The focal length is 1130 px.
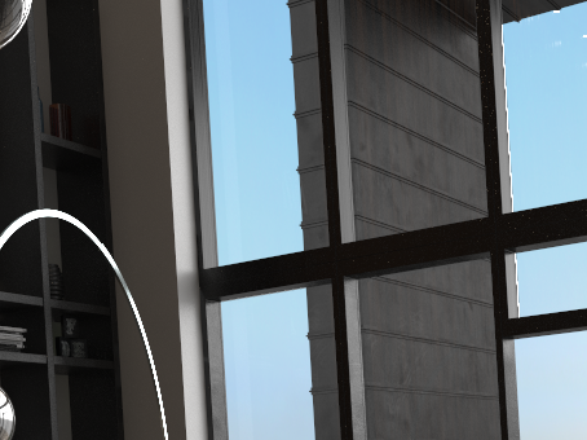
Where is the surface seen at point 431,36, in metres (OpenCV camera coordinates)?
(0.65, -0.84, 5.58)

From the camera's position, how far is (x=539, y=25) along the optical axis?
5257 mm

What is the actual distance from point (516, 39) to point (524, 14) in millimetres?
109

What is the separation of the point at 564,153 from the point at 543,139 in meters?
0.12

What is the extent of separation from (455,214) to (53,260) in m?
2.25

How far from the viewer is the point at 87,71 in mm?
6435

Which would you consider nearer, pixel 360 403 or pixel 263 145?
pixel 360 403

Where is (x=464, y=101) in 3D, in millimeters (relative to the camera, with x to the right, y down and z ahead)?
(792, -538, 5416)

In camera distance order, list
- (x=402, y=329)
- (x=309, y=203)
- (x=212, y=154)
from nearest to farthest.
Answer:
(x=402, y=329)
(x=309, y=203)
(x=212, y=154)

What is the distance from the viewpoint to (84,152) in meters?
6.20

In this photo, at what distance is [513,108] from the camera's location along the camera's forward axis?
5.26 meters

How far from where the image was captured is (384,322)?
5.47m

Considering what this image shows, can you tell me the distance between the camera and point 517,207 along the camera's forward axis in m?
5.16

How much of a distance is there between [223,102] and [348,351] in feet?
5.17

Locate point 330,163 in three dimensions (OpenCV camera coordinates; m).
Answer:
(0.18, -0.26, 5.68)

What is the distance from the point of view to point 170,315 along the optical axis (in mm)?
5916

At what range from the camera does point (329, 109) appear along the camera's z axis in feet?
18.8

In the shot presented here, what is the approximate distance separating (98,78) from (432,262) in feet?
7.10

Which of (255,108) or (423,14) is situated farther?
(255,108)

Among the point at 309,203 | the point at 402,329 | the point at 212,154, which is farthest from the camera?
the point at 212,154

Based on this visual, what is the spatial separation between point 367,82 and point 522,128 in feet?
2.90

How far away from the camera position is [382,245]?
5.43 metres
